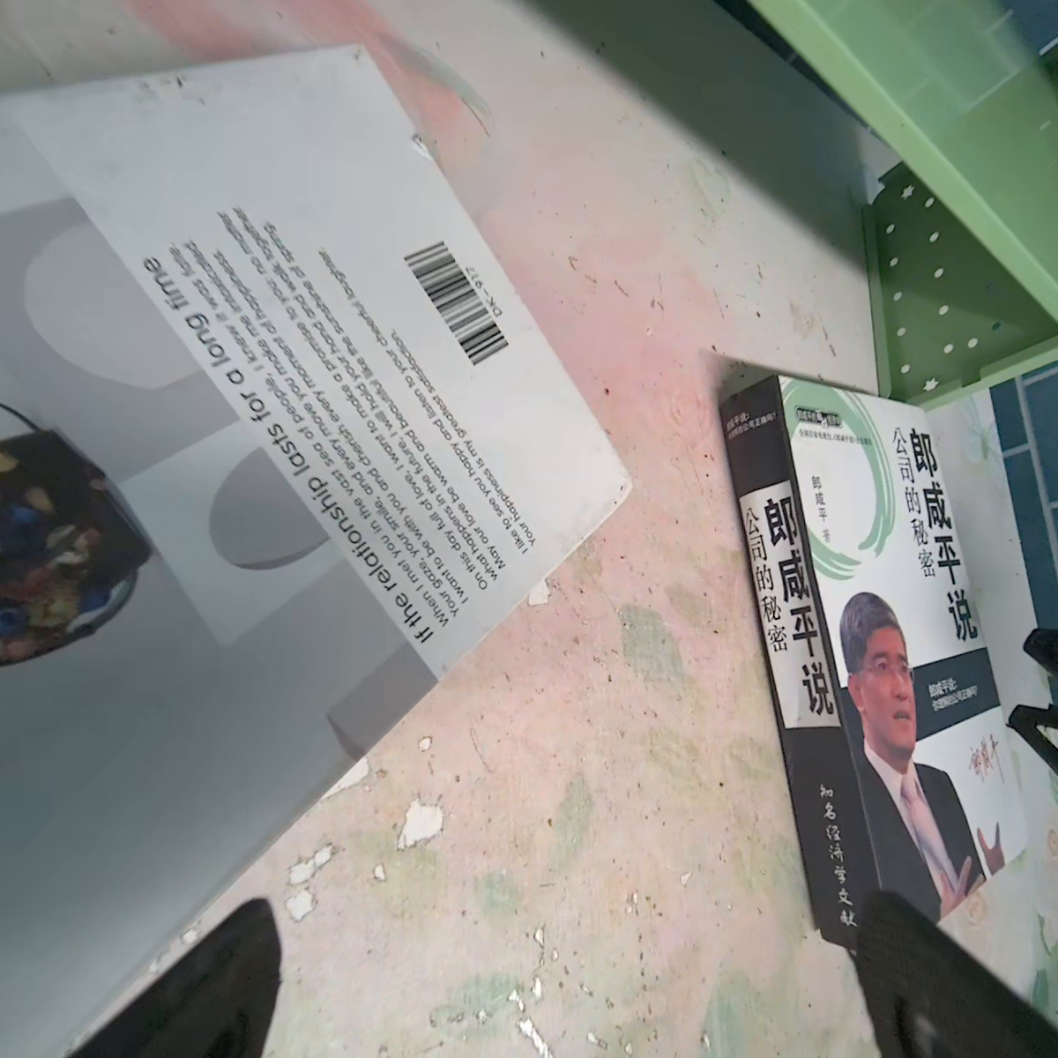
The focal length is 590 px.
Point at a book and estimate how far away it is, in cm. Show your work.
Pixel: (180, 450)
Edge pixels: (186, 70), (186, 924)
Apparent span = 924 - 70 = 854 px
Actual span ≈ 20.7 cm
Distance = focal length * actual span / apparent span = 590 * 20.7 / 854 = 14.3 cm
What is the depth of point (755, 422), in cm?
32.0
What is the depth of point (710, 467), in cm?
32.7
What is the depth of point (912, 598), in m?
0.347
